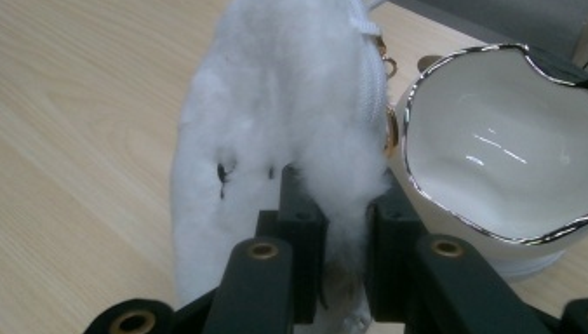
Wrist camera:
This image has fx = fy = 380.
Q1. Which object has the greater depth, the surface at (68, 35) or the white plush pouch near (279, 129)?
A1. the surface at (68, 35)

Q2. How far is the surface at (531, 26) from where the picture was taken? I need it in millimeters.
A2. 1643 millimeters

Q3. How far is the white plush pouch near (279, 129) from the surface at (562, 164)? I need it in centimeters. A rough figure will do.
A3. 22 centimeters

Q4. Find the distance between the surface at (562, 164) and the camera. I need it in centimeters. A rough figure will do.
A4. 24 centimeters

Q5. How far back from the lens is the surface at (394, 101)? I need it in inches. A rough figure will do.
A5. 14 inches

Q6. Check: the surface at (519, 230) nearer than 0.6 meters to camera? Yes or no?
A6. yes

